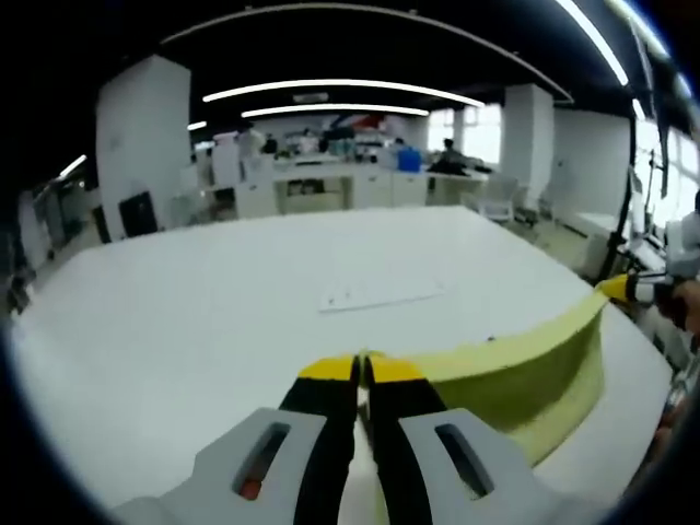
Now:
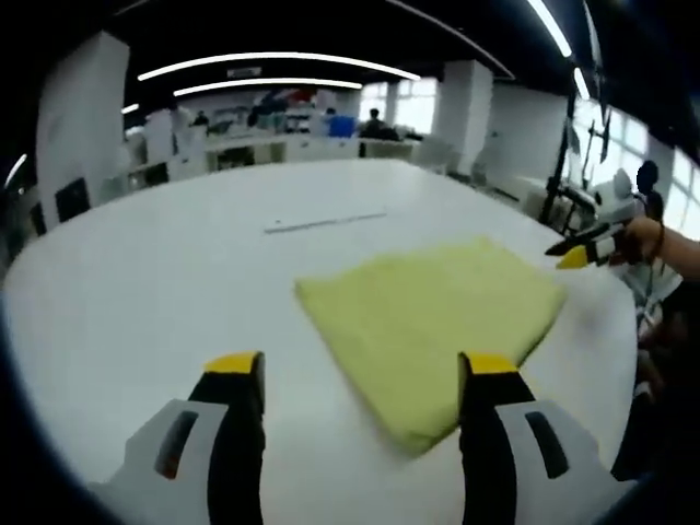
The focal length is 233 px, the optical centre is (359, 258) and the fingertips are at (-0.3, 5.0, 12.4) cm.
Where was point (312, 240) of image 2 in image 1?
[367, 321]
